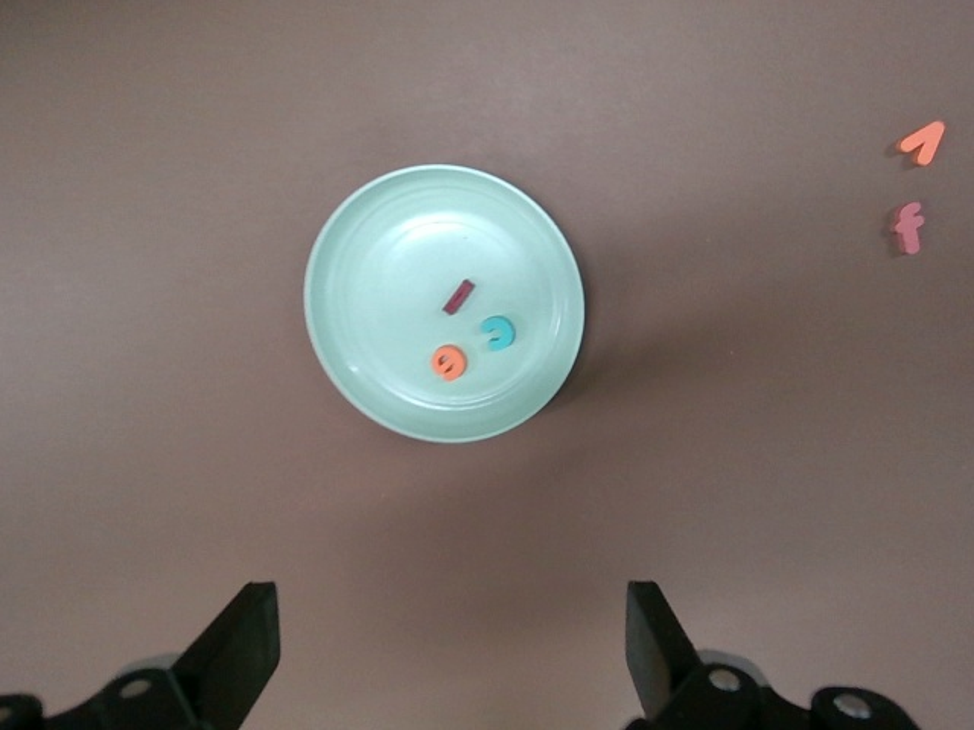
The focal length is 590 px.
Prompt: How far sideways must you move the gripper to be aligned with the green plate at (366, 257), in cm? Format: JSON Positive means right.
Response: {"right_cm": -8.0}

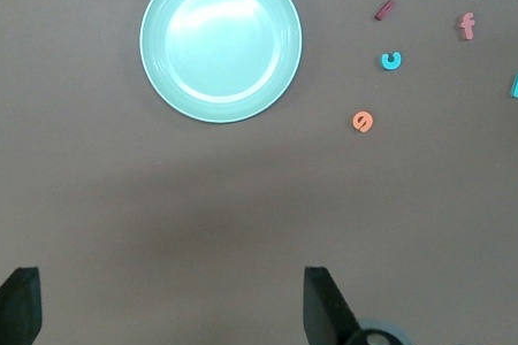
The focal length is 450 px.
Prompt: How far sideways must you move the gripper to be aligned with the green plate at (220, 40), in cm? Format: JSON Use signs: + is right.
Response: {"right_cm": 3.3}

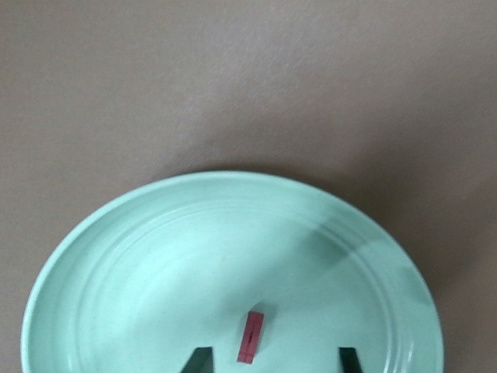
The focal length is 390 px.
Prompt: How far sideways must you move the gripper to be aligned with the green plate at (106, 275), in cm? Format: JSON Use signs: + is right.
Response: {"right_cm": -8.1}

